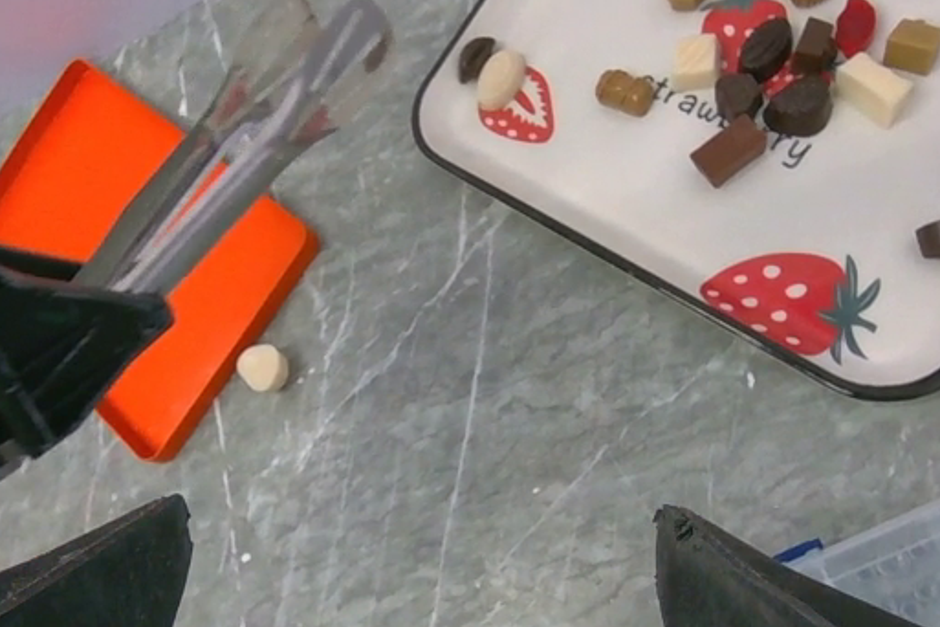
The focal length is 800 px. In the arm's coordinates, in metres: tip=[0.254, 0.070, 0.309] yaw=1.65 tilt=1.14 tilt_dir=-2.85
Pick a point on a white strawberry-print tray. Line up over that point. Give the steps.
White strawberry-print tray: pixel (783, 250)
Where the gripper would land: (677, 569)
Offset right in the picture ~ 0.067 m
Offset up in the picture ~ 0.164 m
Picture right, in the arm's axes = (cos(yaw), sin(yaw)) = (cos(1.65), sin(1.65)) = (-0.079, 0.997)
Picture up, in the arm's axes = (-sin(yaw), cos(yaw)) = (-0.997, -0.079)
Move = offset right * picture right + offset up * picture up = 0.067 * (-0.079, 0.997) + 0.164 * (-0.997, -0.079) = (-0.169, 0.054) m
Goal = tip + move = (0.254, 0.070) + (-0.169, 0.054) = (0.085, 0.124) m
Distance to move = sqrt((-0.169)**2 + 0.054**2) = 0.177 m
Lined up already (within 0.02 m)? 0.177 >= 0.02, so no
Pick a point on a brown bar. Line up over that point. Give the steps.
Brown bar: pixel (735, 147)
Where the gripper would land: (677, 569)
Offset right in the picture ~ 0.049 m
Offset up in the picture ~ 0.221 m
Picture right, in the arm's axes = (cos(yaw), sin(yaw)) = (cos(1.65), sin(1.65)) = (-0.079, 0.997)
Picture up, in the arm's axes = (-sin(yaw), cos(yaw)) = (-0.997, -0.079)
Move = offset right * picture right + offset up * picture up = 0.049 * (-0.079, 0.997) + 0.221 * (-0.997, -0.079) = (-0.224, 0.031) m
Goal = tip + move = (0.254, 0.070) + (-0.224, 0.031) = (0.030, 0.101) m
Distance to move = sqrt((-0.224)**2 + 0.031**2) = 0.226 m
Lined up already (within 0.02 m)? 0.226 >= 0.02, so no
